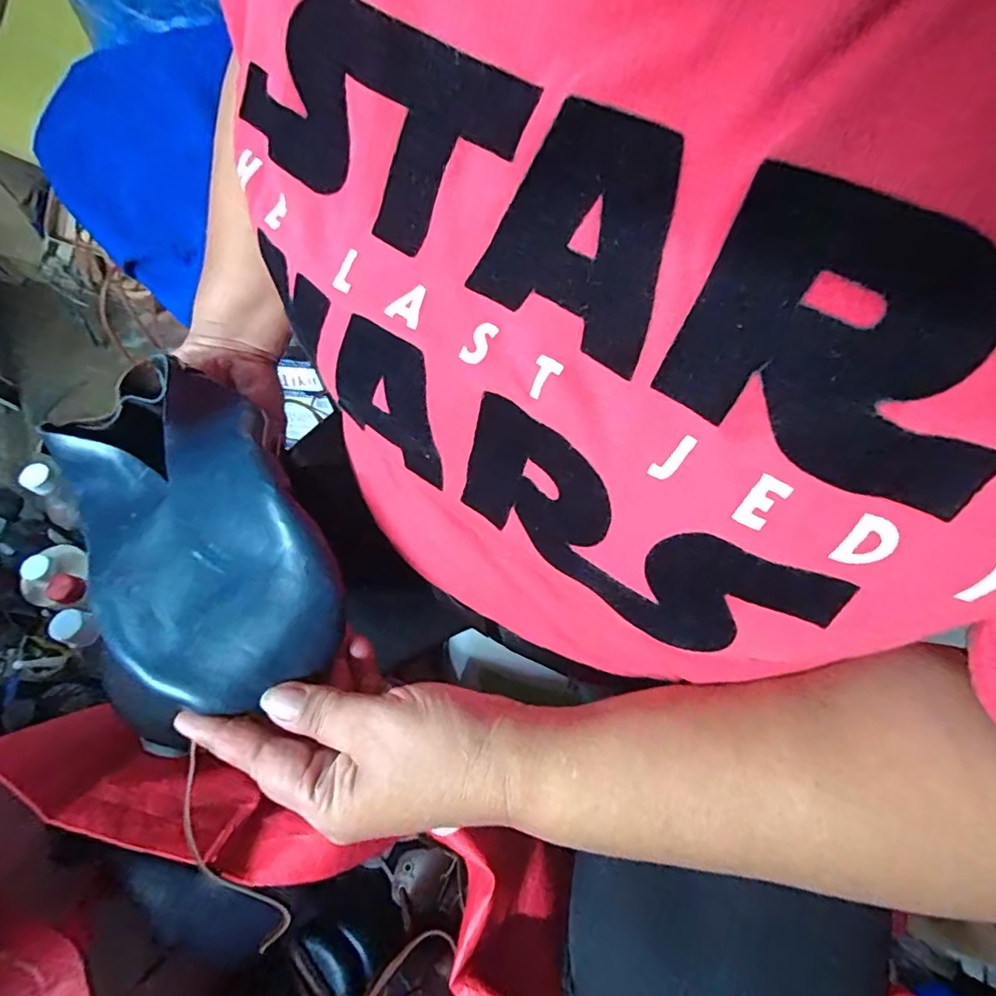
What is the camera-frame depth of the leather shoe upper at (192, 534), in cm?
29.3
